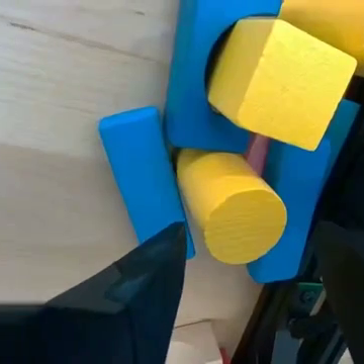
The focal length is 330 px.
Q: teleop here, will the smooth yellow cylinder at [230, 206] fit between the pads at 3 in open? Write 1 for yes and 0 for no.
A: 1
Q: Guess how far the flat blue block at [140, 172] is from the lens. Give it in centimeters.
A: about 14.6 cm
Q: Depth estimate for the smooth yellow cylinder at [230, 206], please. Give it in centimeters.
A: about 11.3 cm
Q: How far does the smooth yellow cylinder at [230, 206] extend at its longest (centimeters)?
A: about 4.8 cm
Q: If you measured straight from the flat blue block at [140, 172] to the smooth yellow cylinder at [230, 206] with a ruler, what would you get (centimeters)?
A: about 5.3 cm
